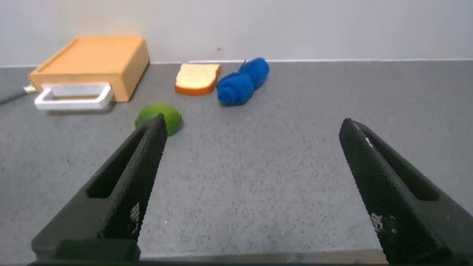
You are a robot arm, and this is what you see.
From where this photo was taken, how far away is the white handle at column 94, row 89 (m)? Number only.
0.532
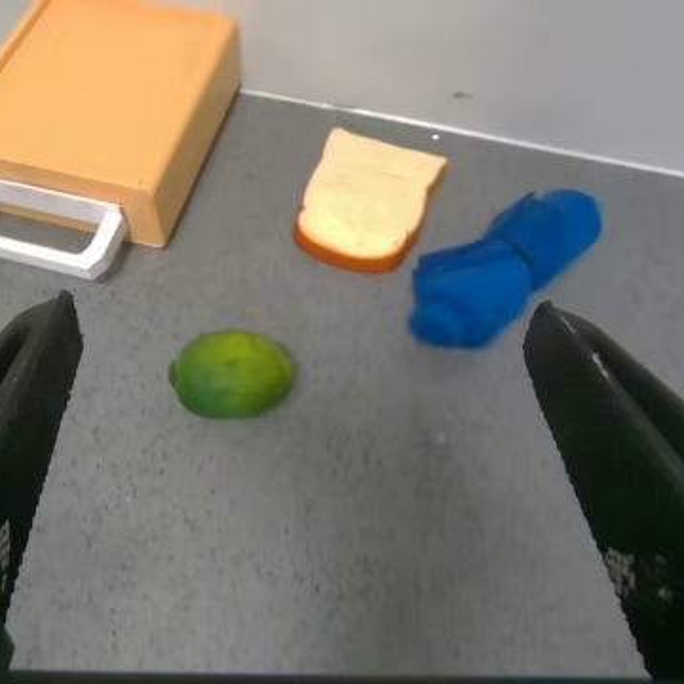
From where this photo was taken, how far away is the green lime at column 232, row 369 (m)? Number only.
0.412
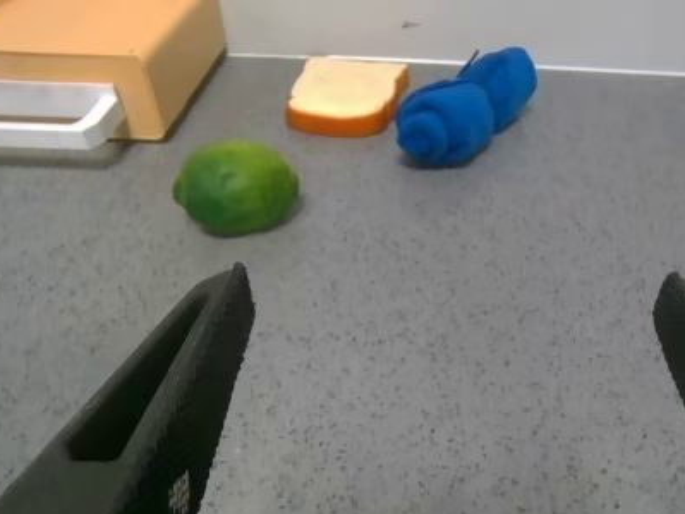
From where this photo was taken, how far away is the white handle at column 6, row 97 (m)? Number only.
0.466
